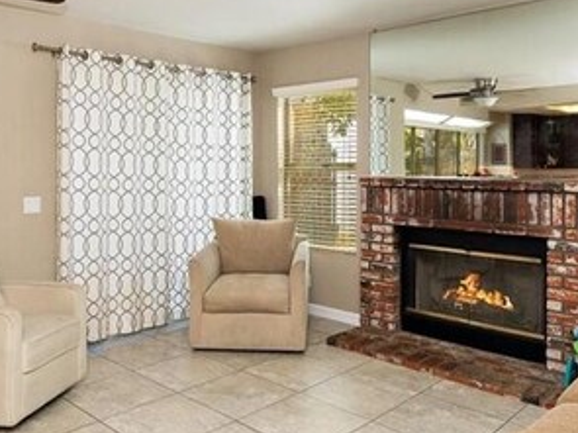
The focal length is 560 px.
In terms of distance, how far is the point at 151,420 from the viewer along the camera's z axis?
10.1 ft

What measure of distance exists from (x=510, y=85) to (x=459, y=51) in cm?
47

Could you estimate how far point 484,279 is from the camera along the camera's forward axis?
14.0 ft

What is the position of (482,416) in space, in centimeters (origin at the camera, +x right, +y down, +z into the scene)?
(105, 107, 319)

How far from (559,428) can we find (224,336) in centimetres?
262

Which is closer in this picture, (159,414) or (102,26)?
(159,414)

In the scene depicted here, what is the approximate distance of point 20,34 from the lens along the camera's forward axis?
3820mm

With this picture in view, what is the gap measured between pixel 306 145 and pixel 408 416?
2.75 metres

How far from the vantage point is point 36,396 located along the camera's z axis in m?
3.01

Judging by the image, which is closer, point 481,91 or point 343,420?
point 343,420

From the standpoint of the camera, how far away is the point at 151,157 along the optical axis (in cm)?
453

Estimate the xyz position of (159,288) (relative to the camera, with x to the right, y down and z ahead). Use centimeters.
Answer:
(-108, 59, 470)

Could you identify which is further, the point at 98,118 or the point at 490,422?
the point at 98,118

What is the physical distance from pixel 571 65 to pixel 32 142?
372cm

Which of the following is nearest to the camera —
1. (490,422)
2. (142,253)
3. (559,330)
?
(490,422)

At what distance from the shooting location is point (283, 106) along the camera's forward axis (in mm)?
5342

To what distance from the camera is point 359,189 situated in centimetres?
480

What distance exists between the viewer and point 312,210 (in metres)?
5.25

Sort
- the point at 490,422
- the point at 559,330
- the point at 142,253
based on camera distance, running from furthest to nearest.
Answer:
1. the point at 142,253
2. the point at 559,330
3. the point at 490,422

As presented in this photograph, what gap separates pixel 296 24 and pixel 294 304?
2166 millimetres

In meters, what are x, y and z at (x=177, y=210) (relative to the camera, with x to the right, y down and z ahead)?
(-0.96, -0.06, 4.78)

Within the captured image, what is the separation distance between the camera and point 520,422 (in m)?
3.11

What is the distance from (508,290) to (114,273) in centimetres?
295
